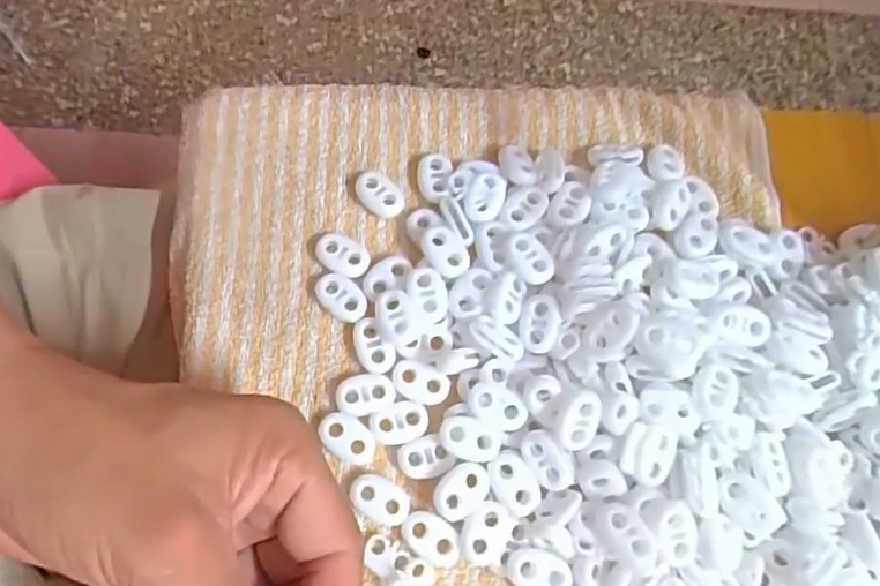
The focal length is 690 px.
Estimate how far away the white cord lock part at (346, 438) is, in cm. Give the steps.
Opposite edges: (320, 439), (375, 439)
Real size ≈ 2.1 cm
Size in pixels = 375 − 320 = 55 px
Distance = focal length × real size / size in pixels = 690 × 2.1 / 55 = 26.3 cm
